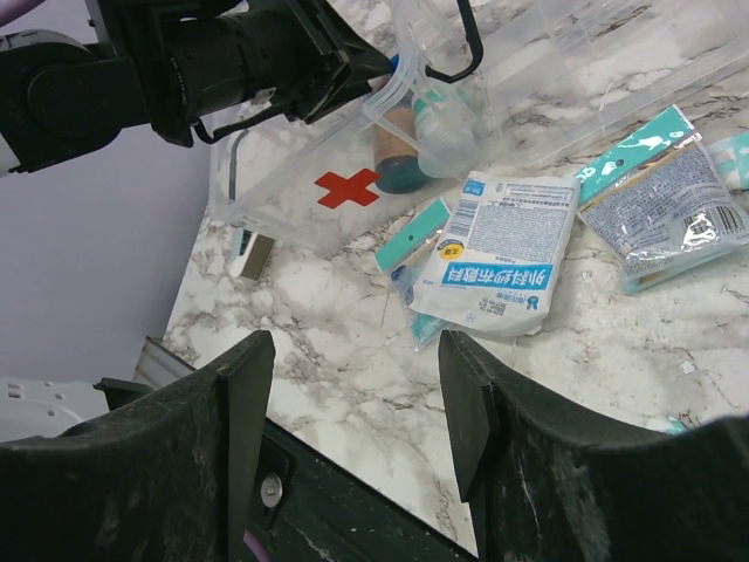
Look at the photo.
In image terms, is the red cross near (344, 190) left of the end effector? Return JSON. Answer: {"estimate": true}
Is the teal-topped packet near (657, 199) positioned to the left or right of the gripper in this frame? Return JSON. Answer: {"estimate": "right"}
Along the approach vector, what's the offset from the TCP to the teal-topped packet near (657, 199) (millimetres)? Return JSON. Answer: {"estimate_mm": 114}
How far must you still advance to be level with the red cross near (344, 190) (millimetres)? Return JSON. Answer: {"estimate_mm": 212}
